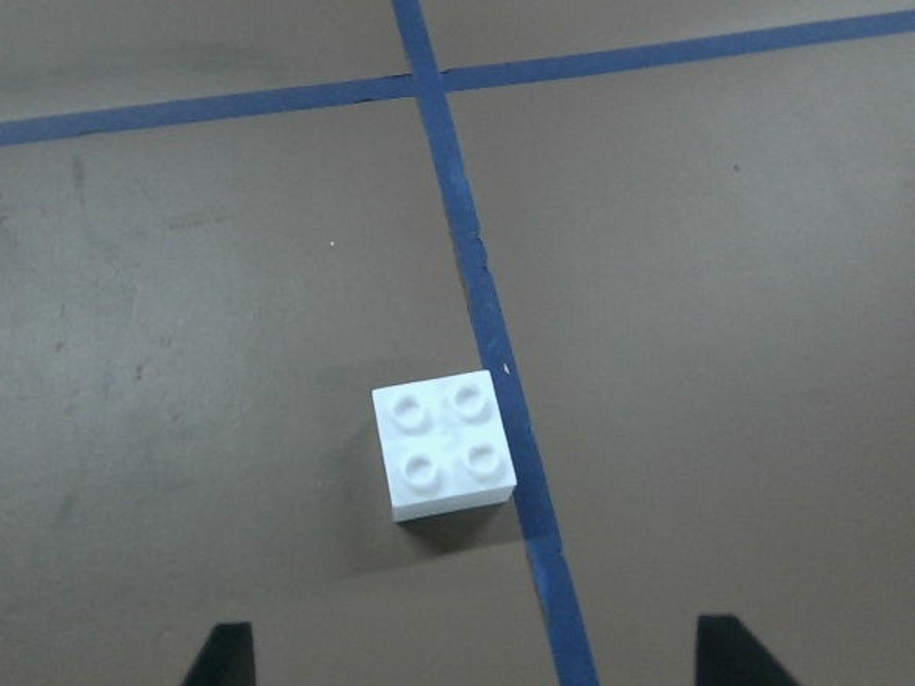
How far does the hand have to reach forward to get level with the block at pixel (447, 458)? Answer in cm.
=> Roughly 2.7 cm.
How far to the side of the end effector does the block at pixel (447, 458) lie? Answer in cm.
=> Something like 0.4 cm to the left.
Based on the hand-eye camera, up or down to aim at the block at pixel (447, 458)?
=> Move up in the image.
